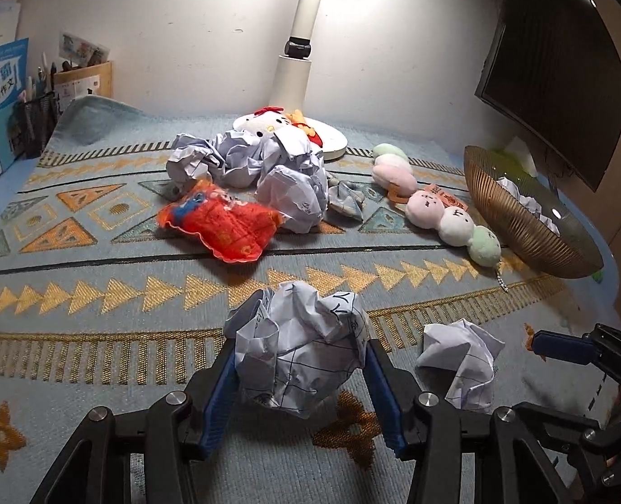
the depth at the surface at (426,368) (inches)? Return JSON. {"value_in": 5.7}
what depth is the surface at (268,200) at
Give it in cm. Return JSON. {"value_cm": 20.5}
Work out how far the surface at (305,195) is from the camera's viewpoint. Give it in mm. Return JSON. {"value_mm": 188}
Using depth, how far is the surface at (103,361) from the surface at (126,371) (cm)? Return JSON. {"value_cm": 1.5}
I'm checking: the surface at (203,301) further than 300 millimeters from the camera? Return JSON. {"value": false}
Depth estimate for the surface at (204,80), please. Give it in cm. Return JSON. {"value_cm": 33.9}
